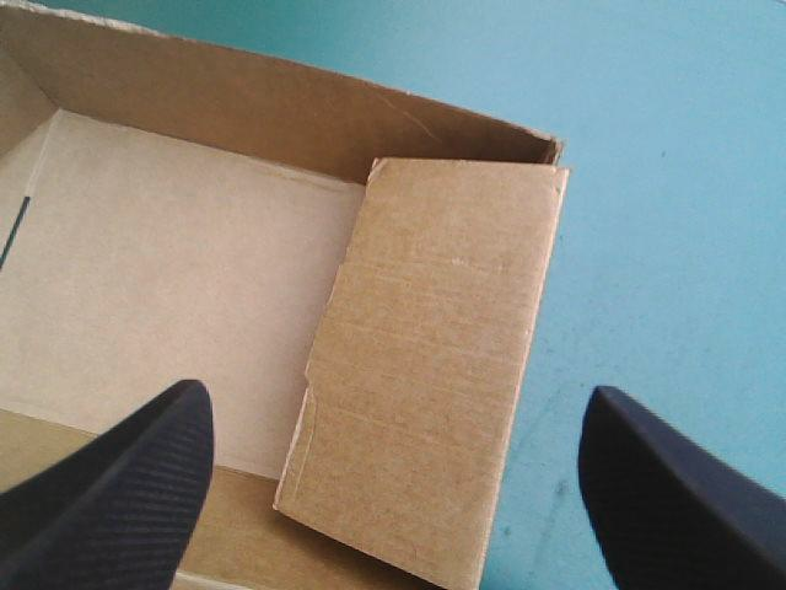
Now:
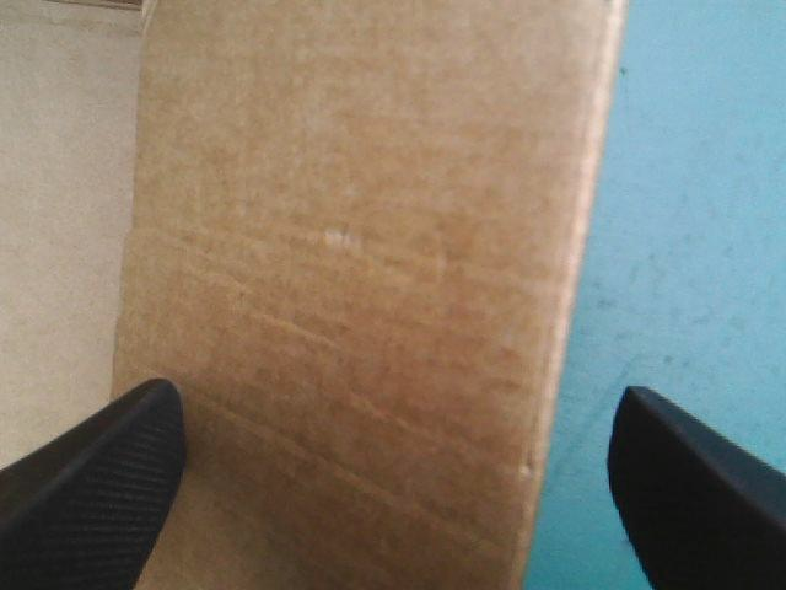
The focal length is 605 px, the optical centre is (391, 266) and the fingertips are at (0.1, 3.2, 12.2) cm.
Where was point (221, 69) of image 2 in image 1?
[410, 201]
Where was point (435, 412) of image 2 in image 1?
[495, 318]
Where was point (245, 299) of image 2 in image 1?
[409, 286]
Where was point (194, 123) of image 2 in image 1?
[392, 220]
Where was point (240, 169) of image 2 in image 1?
[414, 237]
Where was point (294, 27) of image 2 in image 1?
[447, 190]
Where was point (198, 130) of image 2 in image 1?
[394, 223]
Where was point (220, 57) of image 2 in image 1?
[410, 196]
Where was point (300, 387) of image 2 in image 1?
[434, 318]
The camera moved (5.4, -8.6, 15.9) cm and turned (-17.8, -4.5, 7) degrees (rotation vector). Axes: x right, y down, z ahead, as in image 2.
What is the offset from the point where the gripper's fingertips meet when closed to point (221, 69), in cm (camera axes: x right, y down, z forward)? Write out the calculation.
In image 1: (410, 201)
Lens distortion: small
Without the rotation = (410, 201) rotated by (17.8, 4.5, -7) degrees = (441, -8)
Disparity in x = 441 - 221 = 220 px
Pixels from centre = 441 - 391 = 50 px
Depth = (focal length * move right - pixels from centre * move ahead) / disparity = (605 * 5.4 - 50 * 15.9) / 220 = (3267 - 795) / 220 = 2472 / 220 = 11.2 cm
Right of the camera = (x - centre x) * depth / focal length = (221 - 391) * 11.2 / 605 = -3.1 cm
Down from the camera = (y - centre y) * depth / focal length = (69 - 266) * 11.2 / 605 = -3.6 cm
From the fingertips = (right, down, depth) - fingertips = (-3.1, -3.6, 11.2) - (0.1, 3.2, 12.2) = (-3.2, -6.8, -1.0) cm
Between the fingers? no
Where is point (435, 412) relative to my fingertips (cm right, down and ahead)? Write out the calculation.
In image 1: (495, 318)
Lens distortion: small
Without the rotation = (495, 318) rotated by (17.8, 4.5, -7) degrees = (542, 110)
Disparity in y = 110 - 412 = -302 px
Pixels from centre = 110 - 266 = -156 px
Depth = (focal length * move down - pixels from centre * move ahead) / disparity = (605 * (-8.6) - (-156) * 15.9) / (-302) = (-5203 - (-2480.4)) / (-302) = -2722.6 / (-302) = 9.0 cm
Right of the camera = (x - centre x) * depth / focal length = (435 - 391) * 9.0 / 605 = 0.7 cm
Down from the camera = (y - centre y) * depth / focal length = (412 - 266) * 9.0 / 605 = 2.2 cm
From the fingertips = (right, down, depth) - fingertips = (0.7, 2.2, 9.0) - (0.1, 3.2, 12.2) = (0.6, -1.0, -3.2) cm
Between the fingers? no
